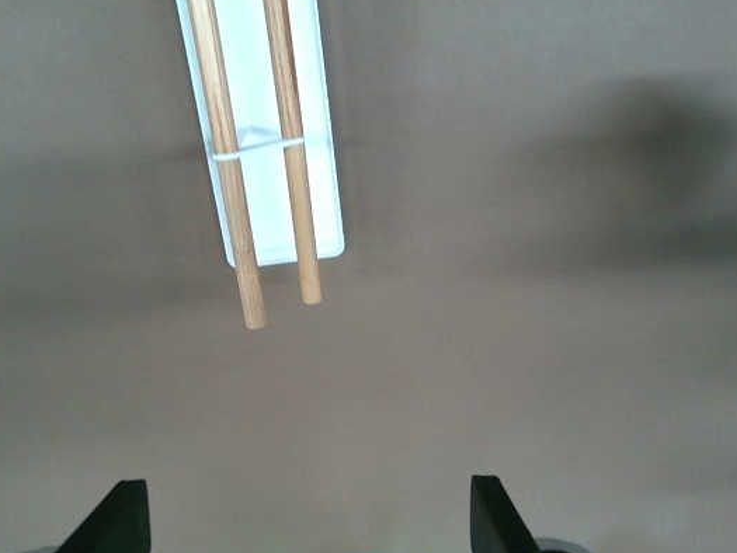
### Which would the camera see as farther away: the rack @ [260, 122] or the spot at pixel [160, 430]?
the spot at pixel [160, 430]

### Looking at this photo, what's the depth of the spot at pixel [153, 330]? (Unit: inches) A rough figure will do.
20 inches

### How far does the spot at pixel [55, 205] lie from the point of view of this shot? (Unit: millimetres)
449 millimetres

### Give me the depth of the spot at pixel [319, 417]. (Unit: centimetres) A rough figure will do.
56 centimetres

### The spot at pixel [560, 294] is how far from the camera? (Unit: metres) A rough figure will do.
0.54 metres

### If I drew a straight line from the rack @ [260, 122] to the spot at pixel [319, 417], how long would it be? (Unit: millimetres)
297 millimetres

